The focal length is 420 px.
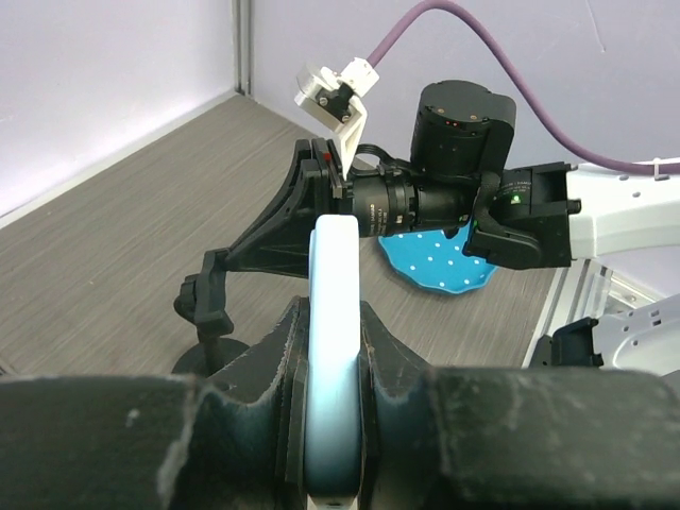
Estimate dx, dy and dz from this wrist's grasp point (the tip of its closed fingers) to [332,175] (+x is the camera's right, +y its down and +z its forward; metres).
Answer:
(-0.003, -0.077, 0.153)

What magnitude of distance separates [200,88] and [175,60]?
0.285ft

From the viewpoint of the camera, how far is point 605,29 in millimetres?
526

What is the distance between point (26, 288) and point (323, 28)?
2.004ft

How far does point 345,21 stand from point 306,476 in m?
0.757

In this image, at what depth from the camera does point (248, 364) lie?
0.087 m

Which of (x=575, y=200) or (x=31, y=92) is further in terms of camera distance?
(x=31, y=92)

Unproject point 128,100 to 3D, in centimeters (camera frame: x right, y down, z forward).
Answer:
(-36.0, -26.5, 69.8)

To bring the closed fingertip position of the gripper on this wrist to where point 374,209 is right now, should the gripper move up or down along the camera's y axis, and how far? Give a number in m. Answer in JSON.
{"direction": "up", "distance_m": 0.055}

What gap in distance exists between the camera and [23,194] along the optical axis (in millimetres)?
625

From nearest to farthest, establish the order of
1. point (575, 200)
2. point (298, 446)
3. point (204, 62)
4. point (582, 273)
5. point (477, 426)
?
1. point (477, 426)
2. point (298, 446)
3. point (575, 200)
4. point (582, 273)
5. point (204, 62)

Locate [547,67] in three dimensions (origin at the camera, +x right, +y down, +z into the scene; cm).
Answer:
(29.3, -26.9, 58.5)

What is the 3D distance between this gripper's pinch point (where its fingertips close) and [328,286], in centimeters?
4.9

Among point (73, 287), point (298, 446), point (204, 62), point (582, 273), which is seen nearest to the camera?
point (298, 446)

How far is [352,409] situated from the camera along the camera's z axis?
0.288 ft

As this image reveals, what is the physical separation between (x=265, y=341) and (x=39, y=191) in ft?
2.323

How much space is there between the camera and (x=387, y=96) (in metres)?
0.739

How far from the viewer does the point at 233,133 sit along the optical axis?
78.6cm

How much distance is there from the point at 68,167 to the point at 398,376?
759 millimetres

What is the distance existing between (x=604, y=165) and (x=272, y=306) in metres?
0.415

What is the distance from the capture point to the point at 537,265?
1.063ft

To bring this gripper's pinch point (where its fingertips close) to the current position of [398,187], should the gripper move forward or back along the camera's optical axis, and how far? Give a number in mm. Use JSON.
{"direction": "forward", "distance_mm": 176}

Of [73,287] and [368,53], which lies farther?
[368,53]

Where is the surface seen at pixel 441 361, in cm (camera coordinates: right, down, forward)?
(13.5, 14.1, 56.1)

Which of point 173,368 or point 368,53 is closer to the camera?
point 173,368

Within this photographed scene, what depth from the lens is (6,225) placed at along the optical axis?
58.0 centimetres

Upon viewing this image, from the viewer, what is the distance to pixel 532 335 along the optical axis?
0.615 meters
